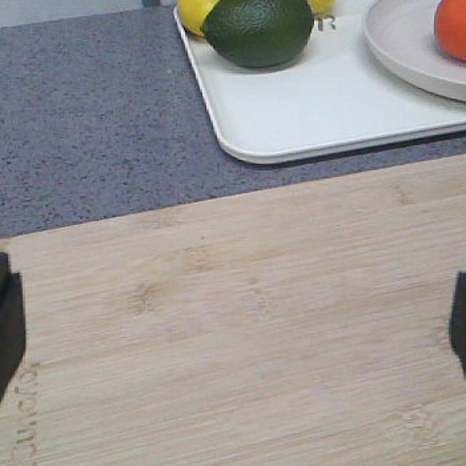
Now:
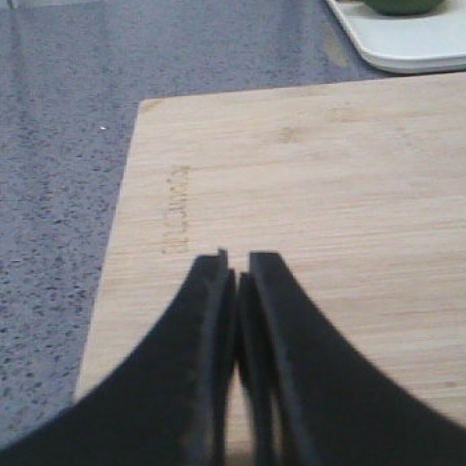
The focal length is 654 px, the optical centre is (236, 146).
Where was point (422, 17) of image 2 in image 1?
[280, 71]
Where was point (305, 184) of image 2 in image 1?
[159, 383]
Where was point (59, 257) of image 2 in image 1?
out of view
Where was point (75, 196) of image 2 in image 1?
out of view
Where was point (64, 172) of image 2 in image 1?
out of view
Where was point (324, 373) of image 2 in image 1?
on the gripper
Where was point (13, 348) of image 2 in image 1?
out of view
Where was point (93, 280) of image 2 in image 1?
out of view
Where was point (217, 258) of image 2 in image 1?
on the gripper
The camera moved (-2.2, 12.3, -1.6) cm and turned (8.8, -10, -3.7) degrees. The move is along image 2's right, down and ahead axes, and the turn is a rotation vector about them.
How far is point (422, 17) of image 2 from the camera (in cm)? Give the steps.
In image 1: (280, 71)
Lens distortion: small
Corrected for the turn = (280, 71) rotated by (-8.8, 10, 3.7) degrees = (398, 178)
Shift in y = 178 - 17 = 161 px
Pixels from centre = 178 - 146 = 32 px
Depth = (focal length * move down - pixels from centre * move ahead) / shift = (654 * 12.3 - 32 * (-1.6)) / 161 = (8044.2 - (-51.2)) / 161 = 8095.4 / 161 = 50.3 cm
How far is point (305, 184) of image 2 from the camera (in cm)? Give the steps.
In image 1: (159, 383)
Lens distortion: small
Corrected for the turn = (159, 383) rotated by (-8.8, 10, 3.7) degrees = (253, 500)
Shift in y = 500 - 184 = 316 px
Pixels from centre = 500 - 146 = 354 px
Depth = (focal length * move down - pixels from centre * move ahead) / shift = (654 * 12.3 - 354 * (-1.6)) / 316 = (8044.2 - (-566.4)) / 316 = 8610.6 / 316 = 27.2 cm
